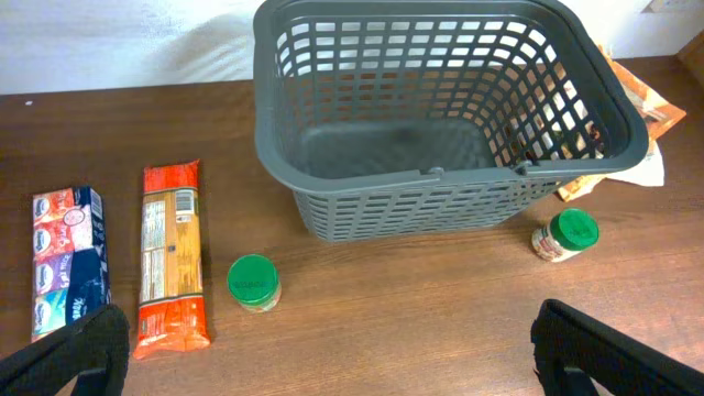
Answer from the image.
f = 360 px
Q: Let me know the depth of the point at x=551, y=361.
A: About 8.3 cm.
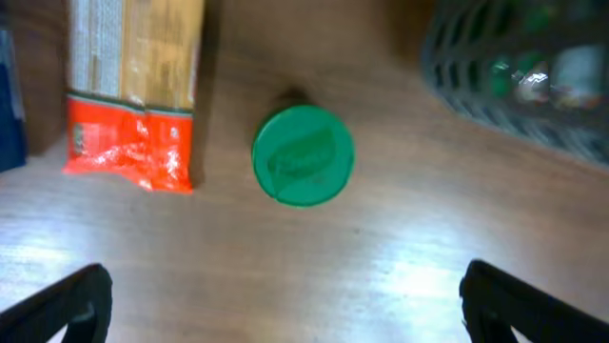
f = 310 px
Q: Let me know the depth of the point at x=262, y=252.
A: About 30.1 cm.
